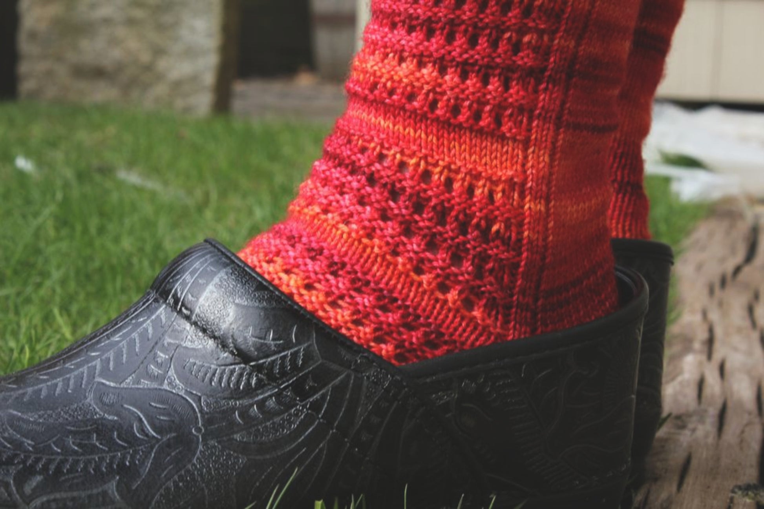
Can you tell how far the point at (543, 260) is from the camera? about 50.4 centimeters
Can you tell how far the black shoe at (651, 337) is from the camera? about 57.9 centimeters
Can you tell how far the point at (448, 289) is from the camera? about 50.5 centimeters
Can you tell how far the point at (391, 210) is from the camera? about 50.5 centimeters
